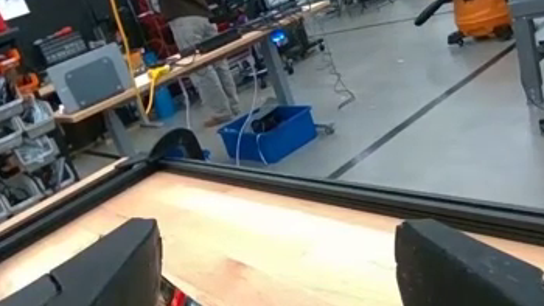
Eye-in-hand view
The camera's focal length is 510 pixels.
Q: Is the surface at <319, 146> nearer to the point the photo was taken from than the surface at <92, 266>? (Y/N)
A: N.
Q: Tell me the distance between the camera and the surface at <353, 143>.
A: 2.94 m.
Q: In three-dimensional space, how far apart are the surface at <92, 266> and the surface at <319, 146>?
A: 3.00 m.
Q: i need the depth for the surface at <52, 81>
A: 2.30 m.
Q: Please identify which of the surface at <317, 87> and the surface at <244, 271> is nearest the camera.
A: The surface at <244, 271>.
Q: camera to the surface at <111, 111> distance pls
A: 2.48 m.
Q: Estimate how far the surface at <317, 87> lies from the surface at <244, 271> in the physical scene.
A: 3.84 m.
